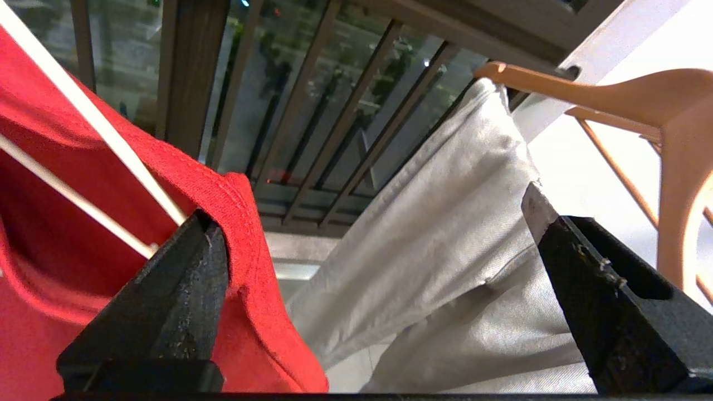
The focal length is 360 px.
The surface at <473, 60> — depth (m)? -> 0.806 meters.
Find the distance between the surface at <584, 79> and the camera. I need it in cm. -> 77.8 centimeters.
